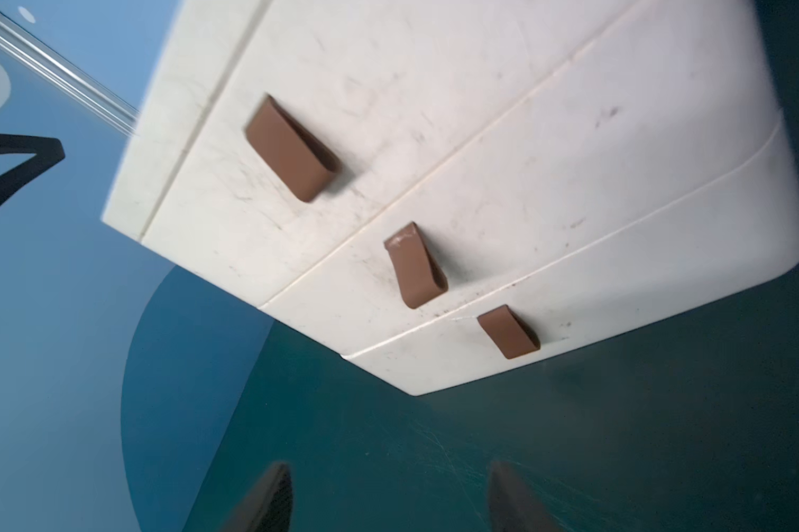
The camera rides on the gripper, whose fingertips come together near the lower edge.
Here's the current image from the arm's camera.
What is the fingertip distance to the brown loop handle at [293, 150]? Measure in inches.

4.3

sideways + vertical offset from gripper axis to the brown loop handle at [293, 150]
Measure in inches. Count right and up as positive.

-1.5, 2.9

